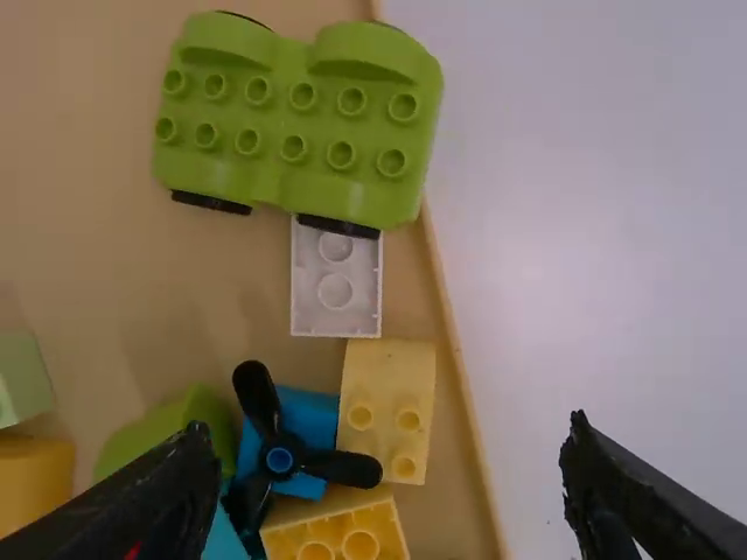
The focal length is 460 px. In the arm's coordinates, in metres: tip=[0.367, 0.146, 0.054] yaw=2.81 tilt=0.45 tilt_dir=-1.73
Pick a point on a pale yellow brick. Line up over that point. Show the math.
Pale yellow brick: at (392, 401)
Spot straight below the gripper: (400, 381)
Error right in the image ≈ -0.003 m
Error up in the image ≈ -0.007 m
Image right, in the arm's axes = (cos(yaw), sin(yaw)) = (cos(2.81), sin(2.81)) = (-0.946, 0.326)
Image up, in the arm's axes = (-sin(yaw), cos(yaw)) = (-0.326, -0.946)
Move = error right * image right + error up * image up = -0.003 * (-0.946, 0.326) + (-0.007) * (-0.326, -0.946) = (0.005, 0.006) m
Target = tip + move = (0.367, 0.146) + (0.005, 0.006) = (0.372, 0.152) m
Length of the move = sqrt(0.005^2 + 0.006^2) = 0.008 m
Lined up to begin with (within 0.02 m)? 0.008 < 0.02, so yes
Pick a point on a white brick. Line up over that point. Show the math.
White brick: at (335, 286)
Spot straight below the gripper: (400, 381)
Error right in the image ≈ -0.024 m
Error up in the image ≈ 0.032 m
Image right, in the arm's axes = (cos(yaw), sin(yaw)) = (cos(2.81), sin(2.81)) = (-0.946, 0.326)
Image up, in the arm's axes = (-sin(yaw), cos(yaw)) = (-0.326, -0.946)
Move = error right * image right + error up * image up = -0.024 * (-0.946, 0.326) + 0.032 * (-0.326, -0.946) = (0.012, -0.038) m
Target = tip + move = (0.367, 0.146) + (0.012, -0.038) = (0.379, 0.108) m
Length of the move = sqrt(0.012^2 + (-0.038)^2) = 0.040 m
Lined up to begin with (within 0.02 m)? 0.040 >= 0.02, so no
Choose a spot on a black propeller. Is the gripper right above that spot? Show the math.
Black propeller: at (280, 459)
Spot straight below the gripper: (400, 381)
Error right in the image ≈ -0.039 m
Error up in the image ≈ -0.025 m
Image right, in the arm's axes = (cos(yaw), sin(yaw)) = (cos(2.81), sin(2.81)) = (-0.946, 0.326)
Image up, in the arm's axes = (-sin(yaw), cos(yaw)) = (-0.326, -0.946)
Move = error right * image right + error up * image up = -0.039 * (-0.946, 0.326) + (-0.025) * (-0.326, -0.946) = (0.045, 0.011) m
Target = tip + move = (0.367, 0.146) + (0.045, 0.011) = (0.412, 0.157) m
Length of the move = sqrt(0.045^2 + 0.011^2) = 0.046 m
Lined up (within 0.02 m)? 0.046 >= 0.02, so no
